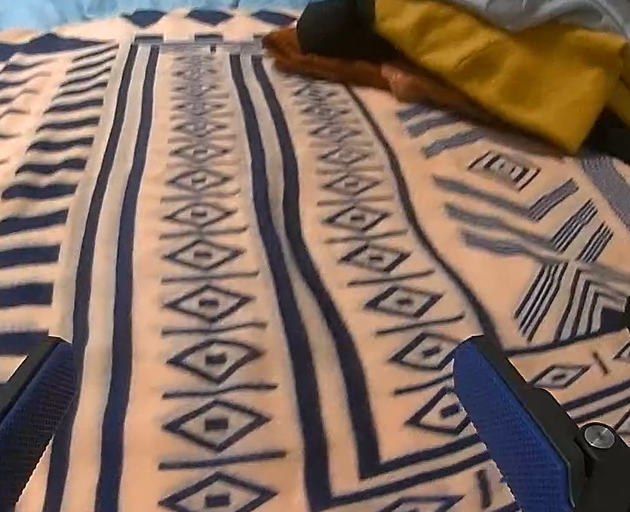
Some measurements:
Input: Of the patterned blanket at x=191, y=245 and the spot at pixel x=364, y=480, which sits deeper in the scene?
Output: the patterned blanket at x=191, y=245
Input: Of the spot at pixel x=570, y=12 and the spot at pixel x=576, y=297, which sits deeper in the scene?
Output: the spot at pixel x=570, y=12
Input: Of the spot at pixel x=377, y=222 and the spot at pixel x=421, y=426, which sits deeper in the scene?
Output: the spot at pixel x=377, y=222
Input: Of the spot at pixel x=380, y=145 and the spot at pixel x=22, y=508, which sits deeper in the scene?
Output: the spot at pixel x=380, y=145
